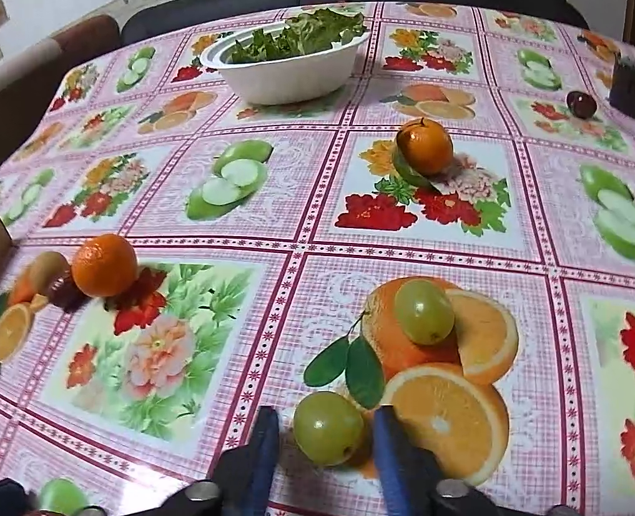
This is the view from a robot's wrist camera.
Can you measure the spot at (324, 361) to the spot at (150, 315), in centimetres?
8.9 cm
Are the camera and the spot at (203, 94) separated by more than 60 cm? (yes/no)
No
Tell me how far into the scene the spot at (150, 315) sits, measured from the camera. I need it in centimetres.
17.2 cm
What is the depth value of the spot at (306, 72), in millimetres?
274 mm
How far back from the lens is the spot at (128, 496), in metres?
0.110 m
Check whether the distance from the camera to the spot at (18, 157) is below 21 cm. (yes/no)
No
